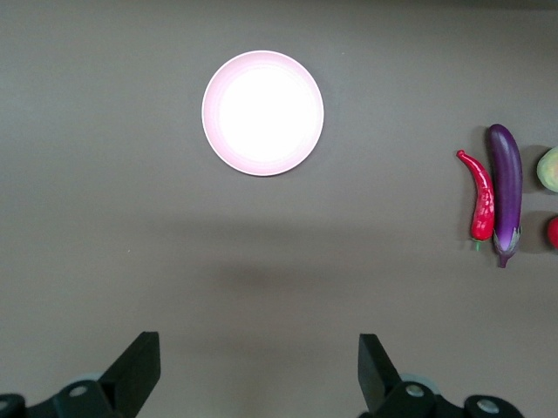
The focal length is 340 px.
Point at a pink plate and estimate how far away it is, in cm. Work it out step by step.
Pixel: (262, 108)
Endpoints: (262, 50), (262, 175)
Size in the image = 175 - 50 = 125 px
Actual size ≈ 19.9 cm
Distance from the camera = focal length * actual size / size in the image = 340 * 19.9 / 125 = 54.1 cm
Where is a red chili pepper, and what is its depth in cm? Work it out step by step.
Pixel: (483, 218)
Endpoints: (472, 157), (487, 239)
Size in the image = sqrt((487 - 472)^2 + (239 - 157)^2) = 83 px
Actual size ≈ 14.3 cm
Distance from the camera = focal length * actual size / size in the image = 340 * 14.3 / 83 = 58.6 cm
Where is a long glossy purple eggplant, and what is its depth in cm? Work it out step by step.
Pixel: (508, 173)
Endpoints: (503, 127), (510, 257)
Size in the image = sqrt((510 - 503)^2 + (257 - 127)^2) = 130 px
Actual size ≈ 22.3 cm
Distance from the camera = focal length * actual size / size in the image = 340 * 22.3 / 130 = 58.3 cm
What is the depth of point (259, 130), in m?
0.56
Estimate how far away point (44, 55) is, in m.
0.56
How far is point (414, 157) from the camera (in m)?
0.58
